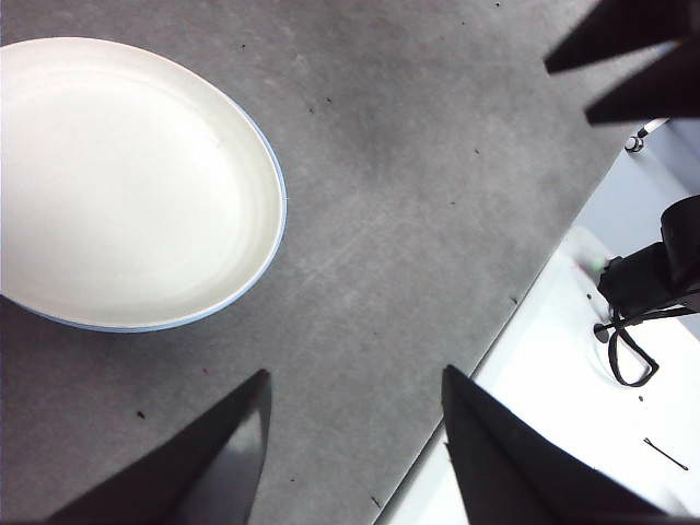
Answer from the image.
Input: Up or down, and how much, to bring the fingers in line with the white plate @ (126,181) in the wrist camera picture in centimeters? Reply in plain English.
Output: You need 0.7 cm up.
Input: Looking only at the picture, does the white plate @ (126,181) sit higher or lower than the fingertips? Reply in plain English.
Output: The white plate @ (126,181) is higher in the picture.
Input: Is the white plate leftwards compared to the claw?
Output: yes
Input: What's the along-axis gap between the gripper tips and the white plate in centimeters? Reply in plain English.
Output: 22.1 cm or so.
